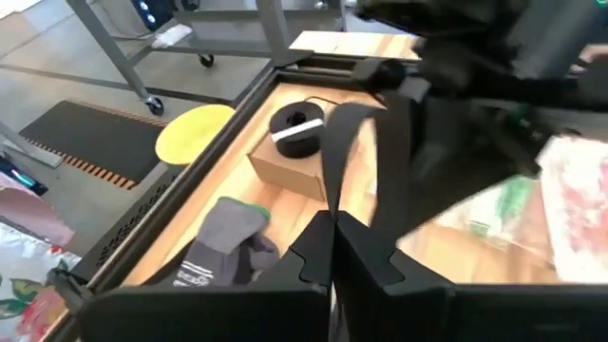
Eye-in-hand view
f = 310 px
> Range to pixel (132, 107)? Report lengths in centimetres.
Approximately 229.4 centimetres.
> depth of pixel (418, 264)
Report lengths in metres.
It's about 0.067 metres away.
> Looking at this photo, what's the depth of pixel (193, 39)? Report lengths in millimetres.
It's roughly 1870 millimetres from the lens.
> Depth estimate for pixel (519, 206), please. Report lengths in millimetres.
Approximately 308 millimetres.
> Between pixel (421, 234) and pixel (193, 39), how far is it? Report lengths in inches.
About 76.9 inches.
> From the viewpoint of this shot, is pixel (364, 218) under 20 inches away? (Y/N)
Y
